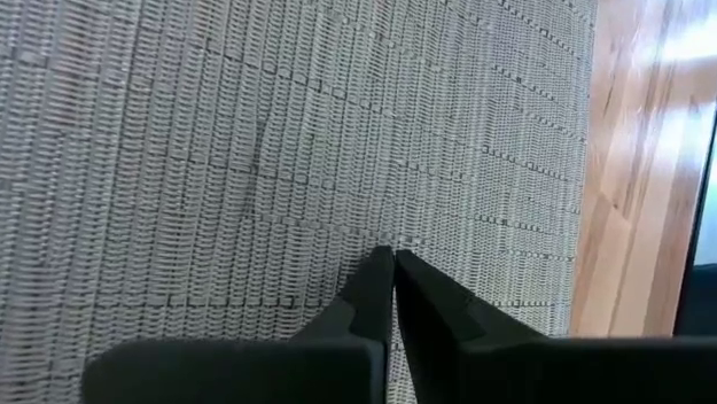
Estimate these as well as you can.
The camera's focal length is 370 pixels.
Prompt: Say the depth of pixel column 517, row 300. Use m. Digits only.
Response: 0.14

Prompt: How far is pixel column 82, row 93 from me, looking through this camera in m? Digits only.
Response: 0.08

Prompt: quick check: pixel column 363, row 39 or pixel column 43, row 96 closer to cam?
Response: pixel column 43, row 96

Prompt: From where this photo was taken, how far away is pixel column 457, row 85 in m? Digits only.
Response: 0.12

